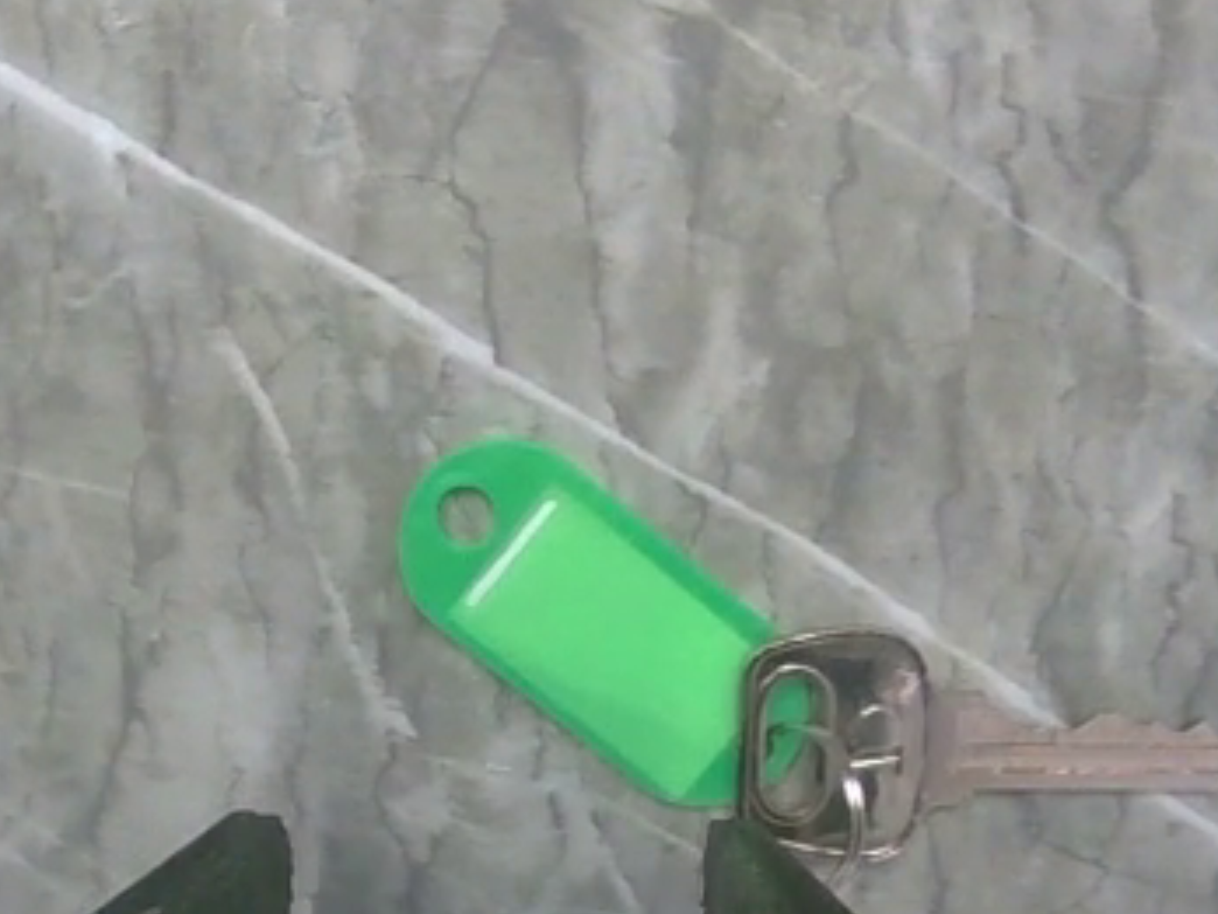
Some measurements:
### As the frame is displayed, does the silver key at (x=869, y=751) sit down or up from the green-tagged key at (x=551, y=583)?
down

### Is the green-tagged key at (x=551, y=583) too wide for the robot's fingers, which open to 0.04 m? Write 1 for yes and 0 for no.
0

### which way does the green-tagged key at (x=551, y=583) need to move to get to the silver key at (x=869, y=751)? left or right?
right

